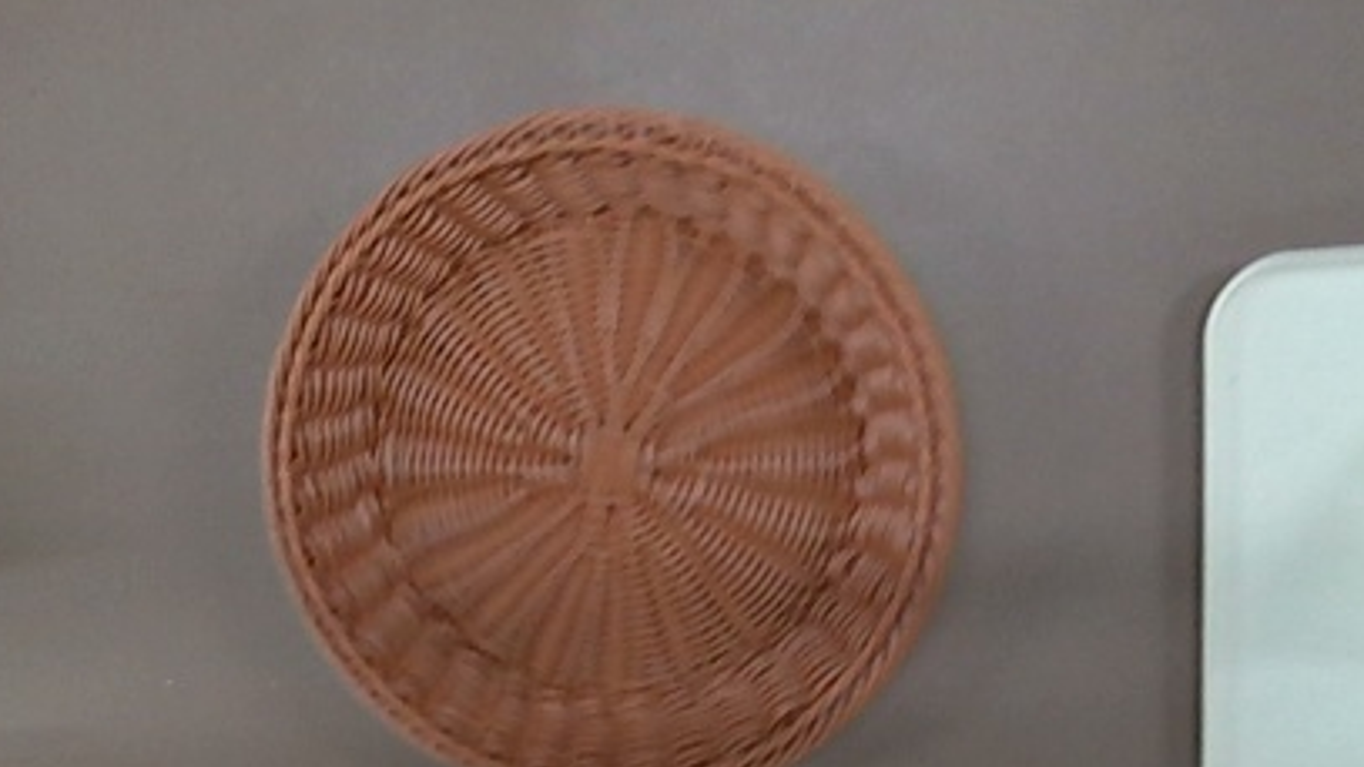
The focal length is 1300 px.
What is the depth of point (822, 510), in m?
0.578
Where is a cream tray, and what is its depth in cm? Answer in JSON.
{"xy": [1325, 597], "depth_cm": 58.3}
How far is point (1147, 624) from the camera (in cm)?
59.3
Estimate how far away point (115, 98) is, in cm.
58.4
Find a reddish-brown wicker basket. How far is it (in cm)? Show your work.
Position in the image: (608, 453)
Opposite edges: (303, 615), (921, 306)
Size in pixels = √((921 - 303)² + (615 - 306)²) = 691 px
Actual size ≈ 29.2 cm
Depth = focal length · actual size / size in pixels = 1300 · 29.2 / 691 = 54.9 cm
